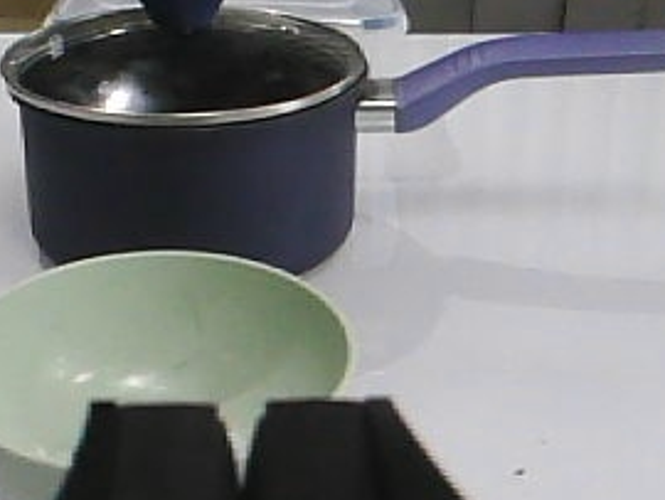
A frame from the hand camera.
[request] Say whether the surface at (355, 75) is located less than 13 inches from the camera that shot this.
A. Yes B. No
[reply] B.
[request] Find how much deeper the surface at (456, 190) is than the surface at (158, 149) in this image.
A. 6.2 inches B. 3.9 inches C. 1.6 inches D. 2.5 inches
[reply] A.
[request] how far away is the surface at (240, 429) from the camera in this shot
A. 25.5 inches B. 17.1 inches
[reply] B.
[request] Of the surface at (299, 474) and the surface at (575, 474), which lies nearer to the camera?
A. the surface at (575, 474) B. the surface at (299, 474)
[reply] B.
